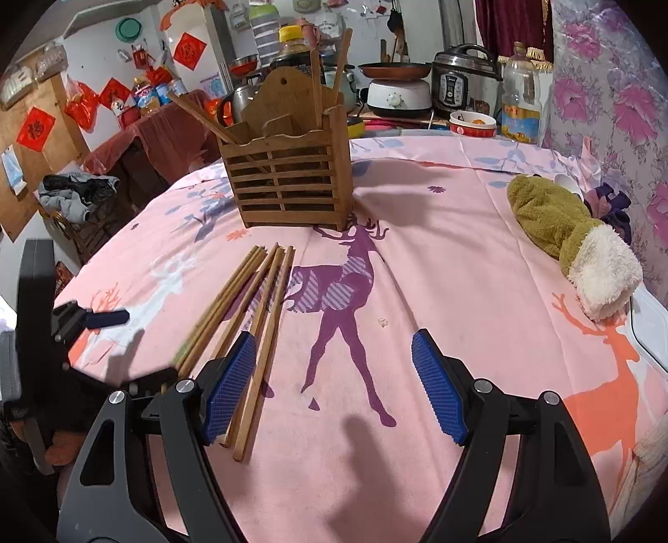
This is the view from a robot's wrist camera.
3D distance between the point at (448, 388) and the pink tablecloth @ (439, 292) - 6 inches
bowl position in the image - (471, 125)
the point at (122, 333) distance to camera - 9 inches
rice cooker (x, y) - (464, 84)
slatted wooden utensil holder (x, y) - (288, 171)
